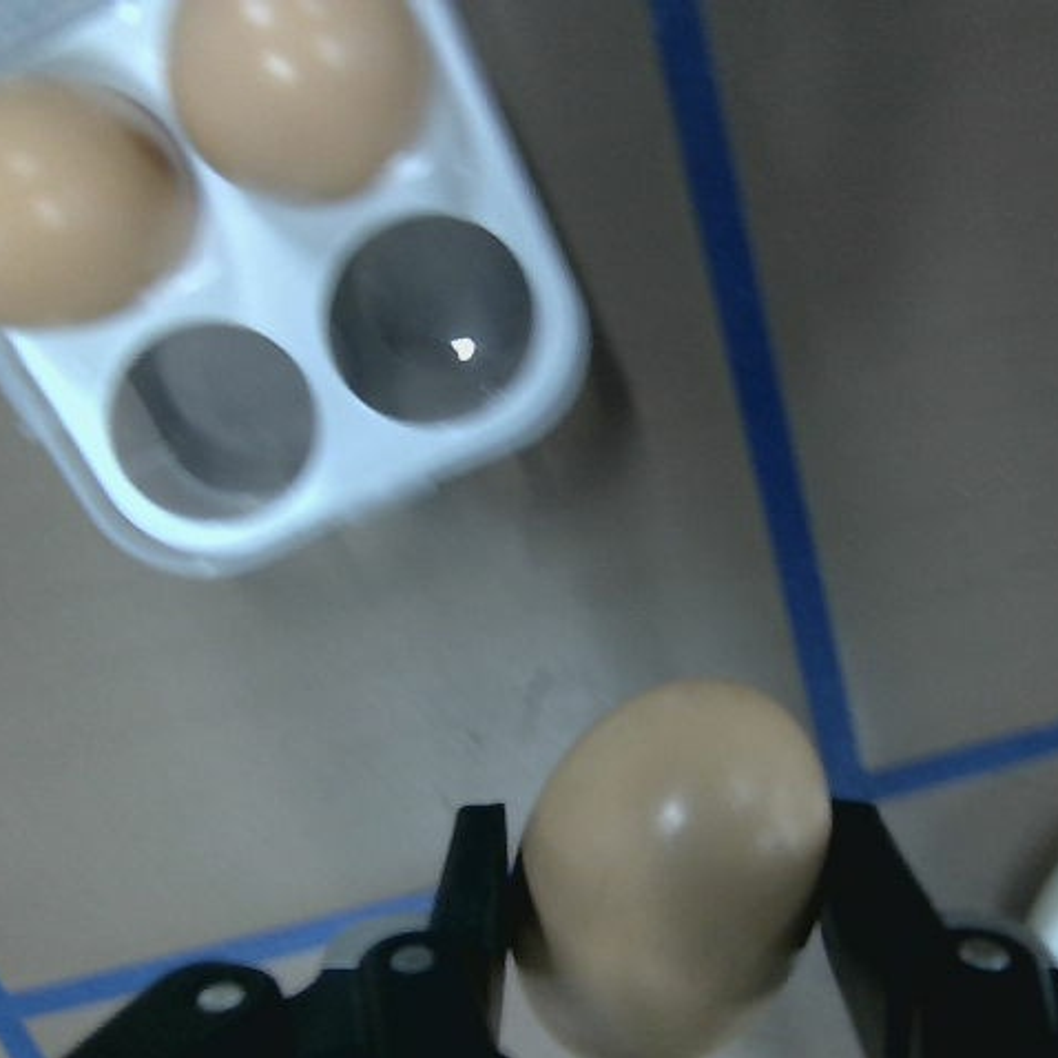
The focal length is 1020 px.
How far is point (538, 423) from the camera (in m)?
0.228
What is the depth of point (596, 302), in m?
0.219
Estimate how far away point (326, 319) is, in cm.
19.5
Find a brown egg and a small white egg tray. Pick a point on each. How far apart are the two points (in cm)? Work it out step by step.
Brown egg: at (673, 851), depth ~ 12.6 cm
Small white egg tray: at (264, 264), depth ~ 18.7 cm
Offset across the image ~ 11.1 cm
Depth offset = 18.7 - 12.6 = 6.1 cm
Distance = sqrt(offset across the image**2 + depth offset**2) = sqrt(11.1**2 + 6.1**2) = 12.7 cm
